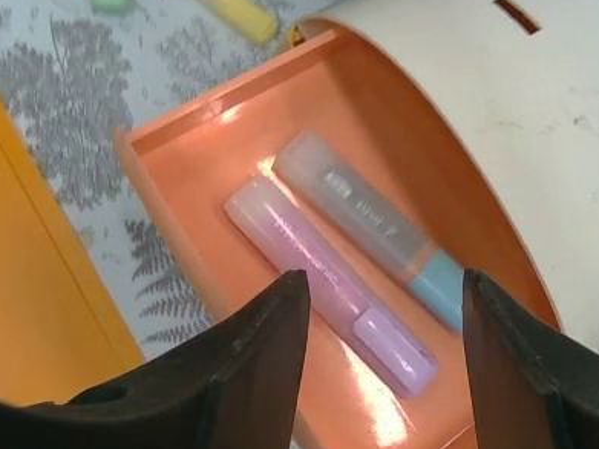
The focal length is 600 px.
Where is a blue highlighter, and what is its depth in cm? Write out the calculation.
Position in the image: (308, 166)
Edges: (363, 251), (399, 211)
Span in pixels = √((399 − 363)² + (251 − 211)²) = 54 px
Real span ≈ 2.4 cm
Depth = focal length × real span / span in pixels = 600 × 2.4 / 54 = 26.7 cm
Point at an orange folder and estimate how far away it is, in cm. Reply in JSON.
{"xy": [9, 314], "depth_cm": 37.6}
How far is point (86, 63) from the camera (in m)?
0.411
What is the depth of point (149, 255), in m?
0.410
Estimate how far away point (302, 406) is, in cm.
26.0
